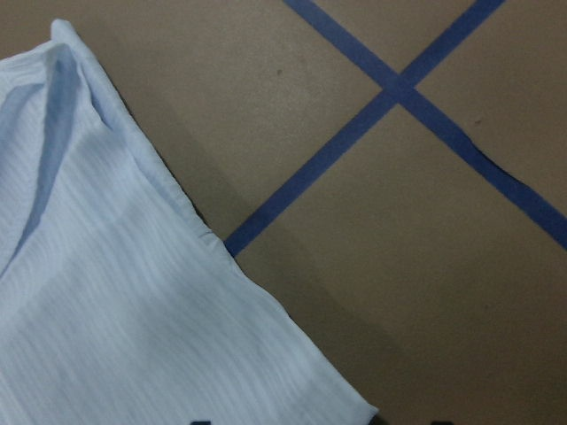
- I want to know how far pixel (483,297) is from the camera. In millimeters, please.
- 172 mm
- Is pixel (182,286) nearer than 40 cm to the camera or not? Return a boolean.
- True
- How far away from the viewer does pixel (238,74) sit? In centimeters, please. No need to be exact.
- 22 cm
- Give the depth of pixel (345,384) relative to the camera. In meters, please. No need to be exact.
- 0.17 m
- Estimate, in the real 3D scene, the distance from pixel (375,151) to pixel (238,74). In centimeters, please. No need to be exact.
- 9 cm
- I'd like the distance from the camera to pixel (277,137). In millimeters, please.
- 208 mm
